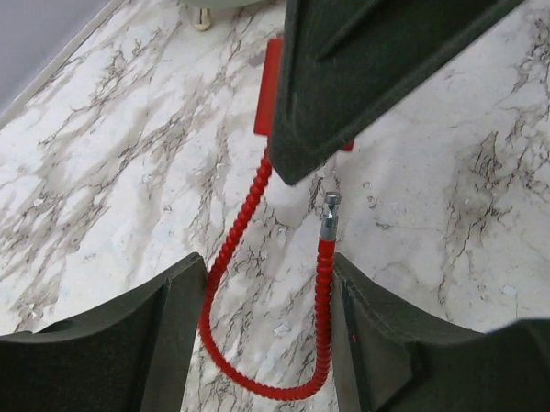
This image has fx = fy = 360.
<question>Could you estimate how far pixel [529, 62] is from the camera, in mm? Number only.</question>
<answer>282</answer>
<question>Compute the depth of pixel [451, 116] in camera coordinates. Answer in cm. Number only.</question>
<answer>27.7</answer>
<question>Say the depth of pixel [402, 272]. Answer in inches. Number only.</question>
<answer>9.1</answer>
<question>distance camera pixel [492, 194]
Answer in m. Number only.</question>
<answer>0.240</answer>
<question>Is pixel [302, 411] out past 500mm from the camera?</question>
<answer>nope</answer>
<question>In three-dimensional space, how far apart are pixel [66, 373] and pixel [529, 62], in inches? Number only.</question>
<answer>13.9</answer>
